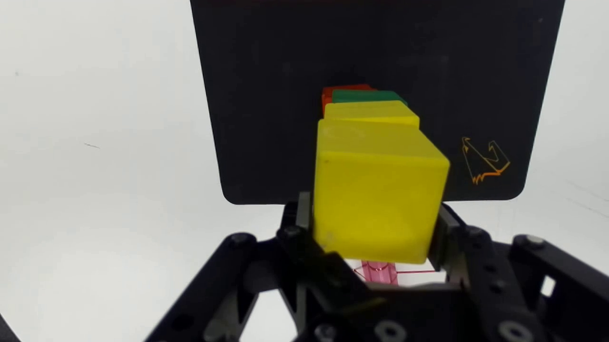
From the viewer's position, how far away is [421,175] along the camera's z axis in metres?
0.14

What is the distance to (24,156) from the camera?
457mm

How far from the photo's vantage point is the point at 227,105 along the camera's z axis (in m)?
0.41

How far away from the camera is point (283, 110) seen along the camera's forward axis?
1.319ft

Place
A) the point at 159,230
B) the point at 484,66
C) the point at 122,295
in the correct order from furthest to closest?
the point at 122,295 → the point at 159,230 → the point at 484,66

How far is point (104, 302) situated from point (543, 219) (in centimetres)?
64.5

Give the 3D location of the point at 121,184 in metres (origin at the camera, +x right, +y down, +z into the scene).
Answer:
(-0.245, 0.016, 0.463)

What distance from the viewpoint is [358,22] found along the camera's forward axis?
0.36m

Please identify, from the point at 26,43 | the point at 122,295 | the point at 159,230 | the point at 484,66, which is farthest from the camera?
the point at 122,295

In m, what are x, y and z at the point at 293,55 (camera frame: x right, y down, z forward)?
(-0.012, -0.126, 0.377)

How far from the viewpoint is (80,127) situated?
0.43 metres

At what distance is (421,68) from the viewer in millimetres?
372

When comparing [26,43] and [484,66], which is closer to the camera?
[484,66]

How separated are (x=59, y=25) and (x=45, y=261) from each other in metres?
0.35

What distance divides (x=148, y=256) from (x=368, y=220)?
45.7 cm

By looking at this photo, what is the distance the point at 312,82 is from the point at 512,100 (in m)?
0.22

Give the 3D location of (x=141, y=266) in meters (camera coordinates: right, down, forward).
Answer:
(-0.243, 0.141, 0.517)

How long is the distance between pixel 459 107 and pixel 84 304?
621 mm

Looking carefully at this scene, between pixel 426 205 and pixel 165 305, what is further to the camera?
pixel 165 305

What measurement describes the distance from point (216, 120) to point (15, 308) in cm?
49.3

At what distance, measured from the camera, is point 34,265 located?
1.748 ft

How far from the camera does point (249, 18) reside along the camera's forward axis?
366mm

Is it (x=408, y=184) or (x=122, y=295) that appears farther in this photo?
(x=122, y=295)
